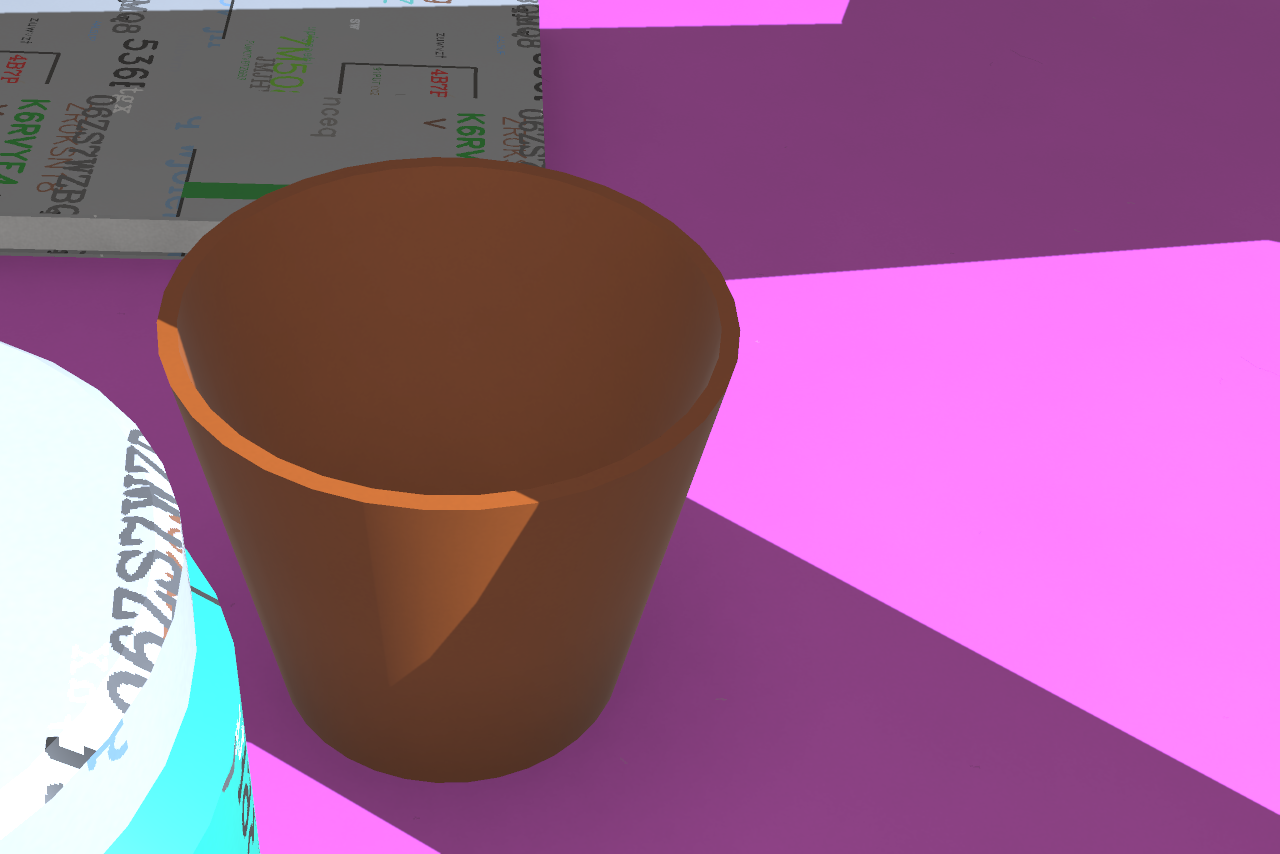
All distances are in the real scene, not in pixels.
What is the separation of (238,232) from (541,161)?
157 millimetres

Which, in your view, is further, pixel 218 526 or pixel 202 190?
pixel 202 190

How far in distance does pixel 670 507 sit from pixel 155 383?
0.511 ft

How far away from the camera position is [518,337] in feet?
1.029

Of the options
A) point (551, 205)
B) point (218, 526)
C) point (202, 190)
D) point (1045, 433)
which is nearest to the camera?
point (551, 205)

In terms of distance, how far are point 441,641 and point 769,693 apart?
0.081 metres

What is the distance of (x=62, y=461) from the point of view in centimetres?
14.3

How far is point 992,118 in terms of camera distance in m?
0.485

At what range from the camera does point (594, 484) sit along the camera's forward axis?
237mm

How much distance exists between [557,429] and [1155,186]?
0.736 ft

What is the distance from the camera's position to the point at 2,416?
14.7 cm

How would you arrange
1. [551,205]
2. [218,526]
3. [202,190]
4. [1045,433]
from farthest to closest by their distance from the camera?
[202,190] → [1045,433] → [218,526] → [551,205]

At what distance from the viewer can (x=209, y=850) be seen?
0.464ft

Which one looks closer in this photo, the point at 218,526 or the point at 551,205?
the point at 551,205

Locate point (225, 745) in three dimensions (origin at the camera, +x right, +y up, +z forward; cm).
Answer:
(-3.6, -2.8, 14.5)

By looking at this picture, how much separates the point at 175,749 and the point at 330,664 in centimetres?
13.1

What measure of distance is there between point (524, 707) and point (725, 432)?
0.109 metres

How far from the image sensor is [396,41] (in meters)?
0.468

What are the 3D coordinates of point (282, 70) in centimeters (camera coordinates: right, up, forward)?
(-9.7, 9.6, 45.1)

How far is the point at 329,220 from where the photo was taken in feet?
0.963

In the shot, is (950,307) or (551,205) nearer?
(551,205)

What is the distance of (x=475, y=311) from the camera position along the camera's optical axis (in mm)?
312

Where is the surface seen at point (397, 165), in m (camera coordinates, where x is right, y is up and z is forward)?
(-0.043, 0.046, 0.296)
